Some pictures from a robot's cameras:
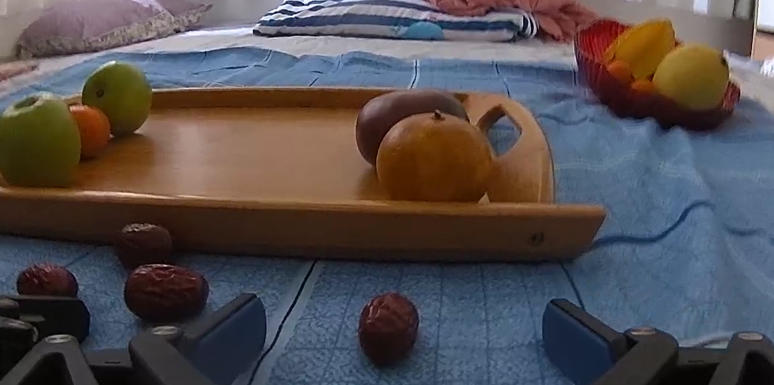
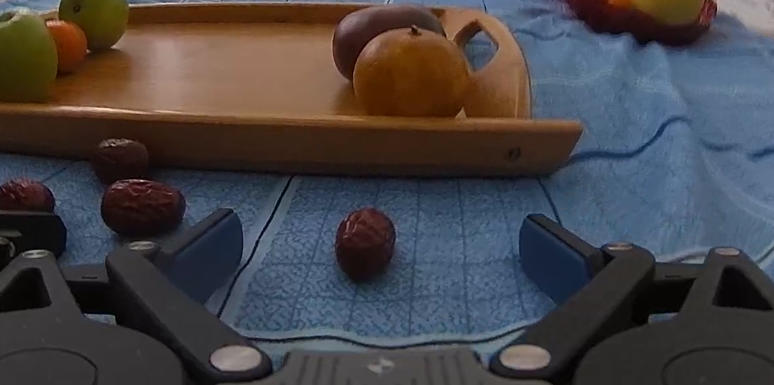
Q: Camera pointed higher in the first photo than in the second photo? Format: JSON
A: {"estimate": "yes"}
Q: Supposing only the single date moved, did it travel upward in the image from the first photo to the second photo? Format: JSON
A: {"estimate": "yes"}
